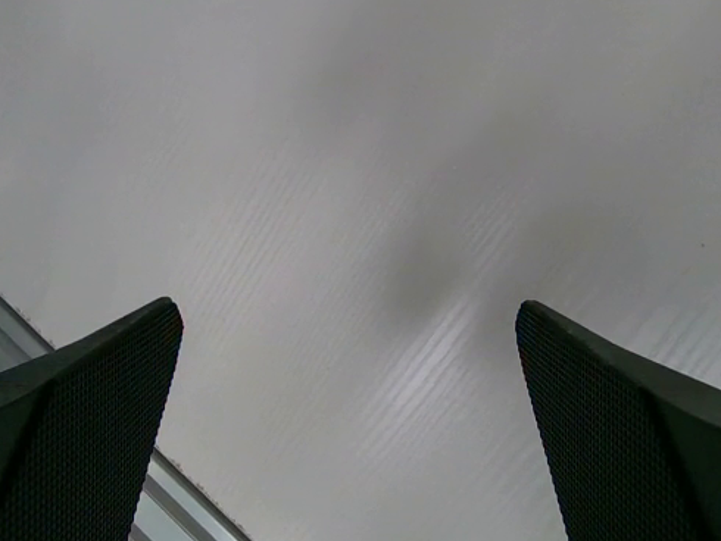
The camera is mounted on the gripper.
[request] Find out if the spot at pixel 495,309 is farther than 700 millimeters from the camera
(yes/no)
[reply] No
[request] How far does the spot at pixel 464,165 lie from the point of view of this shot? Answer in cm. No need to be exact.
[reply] 27 centimeters
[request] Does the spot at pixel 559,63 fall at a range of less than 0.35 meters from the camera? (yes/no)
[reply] Yes
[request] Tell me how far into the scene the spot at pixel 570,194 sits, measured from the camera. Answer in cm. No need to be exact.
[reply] 26 centimeters
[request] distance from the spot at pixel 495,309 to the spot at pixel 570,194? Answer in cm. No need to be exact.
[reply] 6 centimeters
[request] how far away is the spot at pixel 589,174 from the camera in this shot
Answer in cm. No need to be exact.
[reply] 26 centimeters
